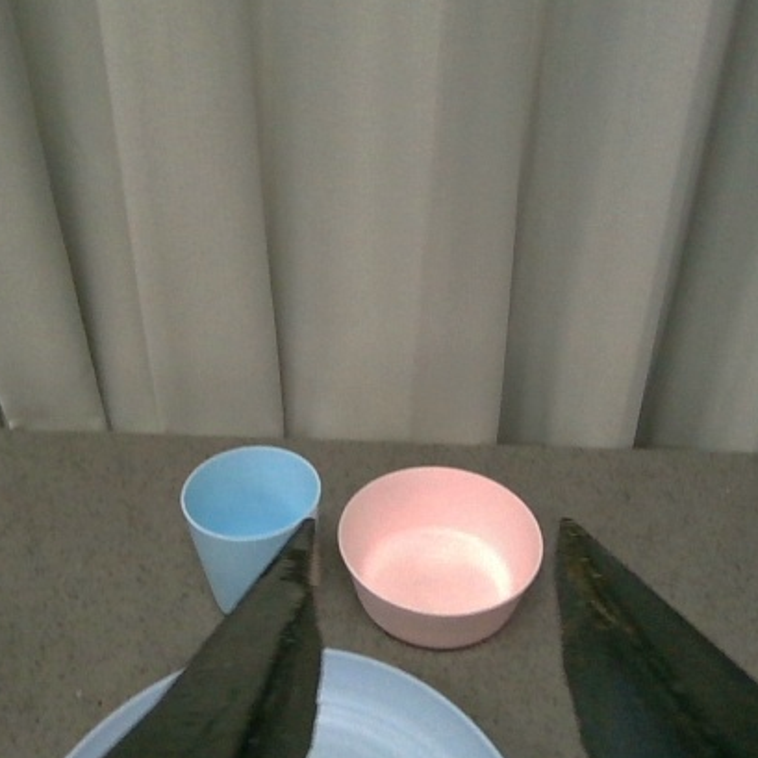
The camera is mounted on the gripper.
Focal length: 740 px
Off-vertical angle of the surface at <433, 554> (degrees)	84 degrees
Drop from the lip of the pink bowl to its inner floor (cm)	4 cm
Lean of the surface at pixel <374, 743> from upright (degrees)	68 degrees
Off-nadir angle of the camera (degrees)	58 degrees
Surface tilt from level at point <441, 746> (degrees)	45 degrees
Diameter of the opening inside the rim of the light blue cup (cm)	7 cm
